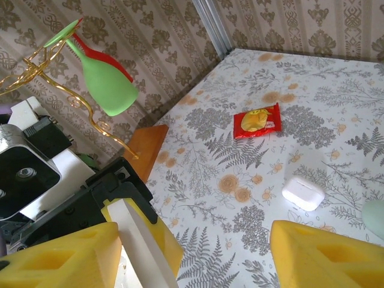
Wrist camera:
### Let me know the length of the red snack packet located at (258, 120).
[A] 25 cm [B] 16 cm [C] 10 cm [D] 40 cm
[C] 10 cm

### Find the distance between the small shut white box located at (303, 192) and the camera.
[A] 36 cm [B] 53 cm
[A] 36 cm

